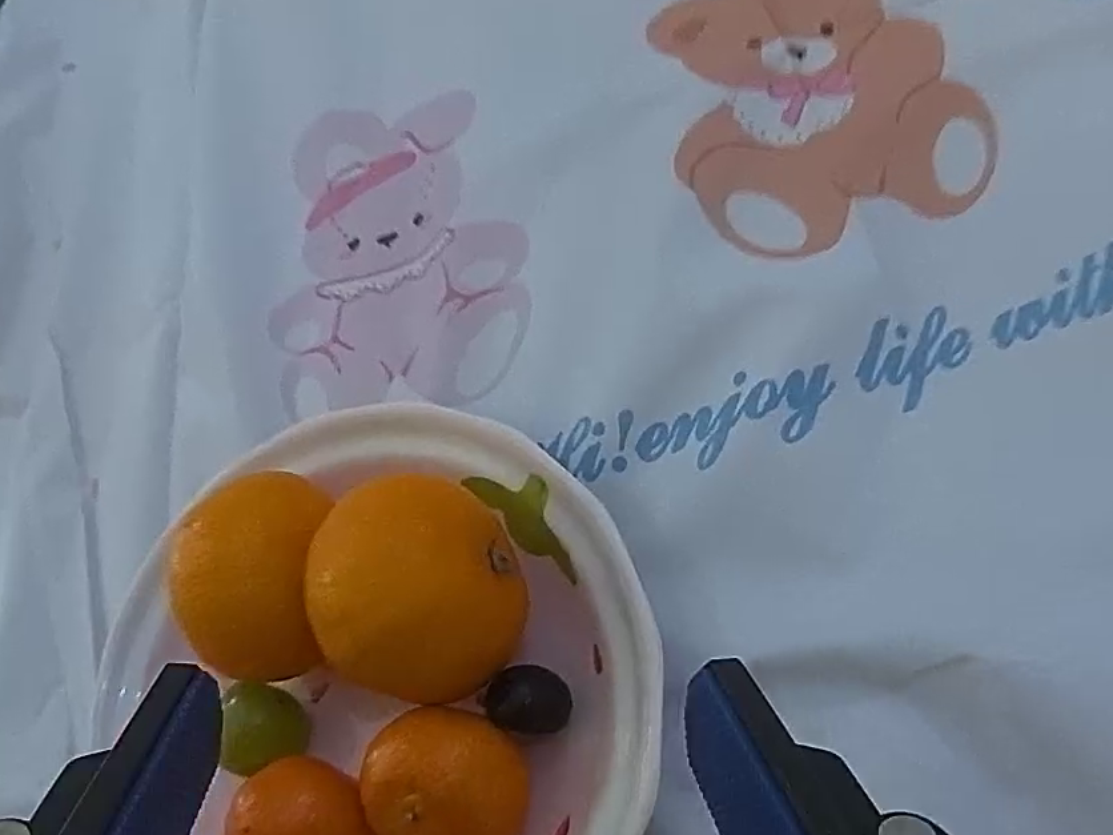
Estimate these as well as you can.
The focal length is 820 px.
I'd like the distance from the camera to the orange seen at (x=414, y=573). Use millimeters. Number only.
201
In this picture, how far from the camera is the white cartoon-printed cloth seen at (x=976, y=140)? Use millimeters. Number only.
193
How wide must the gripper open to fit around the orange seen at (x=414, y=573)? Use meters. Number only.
0.058
